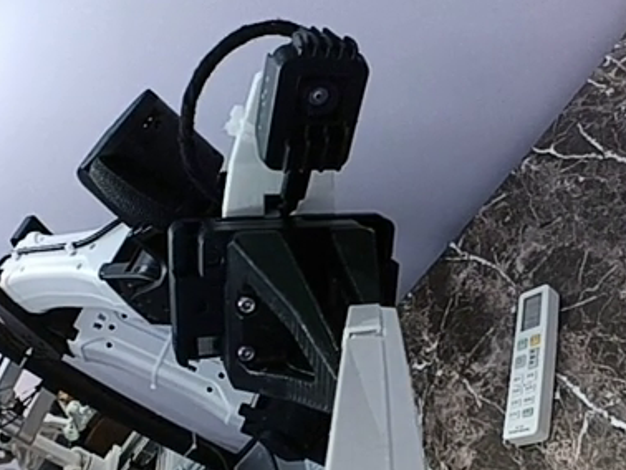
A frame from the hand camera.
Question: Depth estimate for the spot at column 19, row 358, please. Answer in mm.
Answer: 720 millimetres

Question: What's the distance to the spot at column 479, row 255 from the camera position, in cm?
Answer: 64 centimetres

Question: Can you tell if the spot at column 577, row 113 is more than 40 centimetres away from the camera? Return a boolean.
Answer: True

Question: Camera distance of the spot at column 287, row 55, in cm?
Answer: 19 centimetres

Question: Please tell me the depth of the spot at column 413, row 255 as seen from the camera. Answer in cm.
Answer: 75 centimetres

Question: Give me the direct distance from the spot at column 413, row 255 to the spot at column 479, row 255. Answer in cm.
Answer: 13 centimetres

